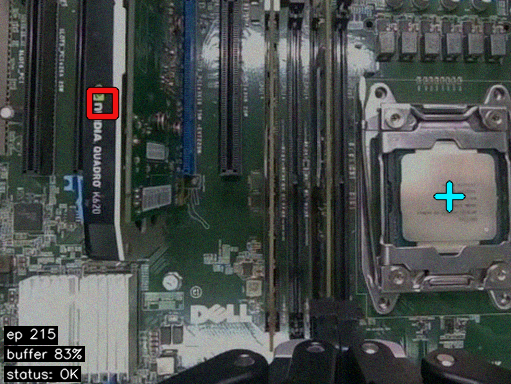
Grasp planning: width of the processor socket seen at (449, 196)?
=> Around 4.4cm
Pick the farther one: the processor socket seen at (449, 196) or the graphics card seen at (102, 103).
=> The processor socket
